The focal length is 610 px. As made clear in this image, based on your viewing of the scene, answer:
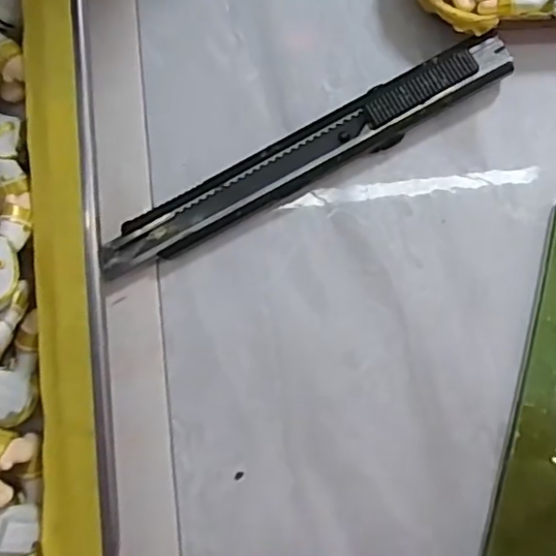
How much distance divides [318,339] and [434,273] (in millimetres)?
40

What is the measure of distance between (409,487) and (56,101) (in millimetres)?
146

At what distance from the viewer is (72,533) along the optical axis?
17.0 cm

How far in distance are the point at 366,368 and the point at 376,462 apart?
1.07 inches

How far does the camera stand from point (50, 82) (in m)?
0.171

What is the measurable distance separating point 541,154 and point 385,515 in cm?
11.7

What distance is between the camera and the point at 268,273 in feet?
0.607

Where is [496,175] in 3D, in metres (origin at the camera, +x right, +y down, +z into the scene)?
(0.068, -0.032, 0.176)

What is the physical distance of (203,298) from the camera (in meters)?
0.188

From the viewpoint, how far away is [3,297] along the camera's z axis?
172mm

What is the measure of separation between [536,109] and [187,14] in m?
0.113

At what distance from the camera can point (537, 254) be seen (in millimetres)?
174

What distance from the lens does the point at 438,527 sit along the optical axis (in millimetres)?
179

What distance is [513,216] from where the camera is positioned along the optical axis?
0.175 meters

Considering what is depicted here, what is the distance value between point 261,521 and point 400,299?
0.075m

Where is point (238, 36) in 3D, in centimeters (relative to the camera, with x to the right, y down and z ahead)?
(-1.1, -7.5, 18.5)

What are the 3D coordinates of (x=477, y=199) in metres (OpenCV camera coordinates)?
(0.062, -0.024, 0.177)

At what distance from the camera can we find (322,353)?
0.599ft
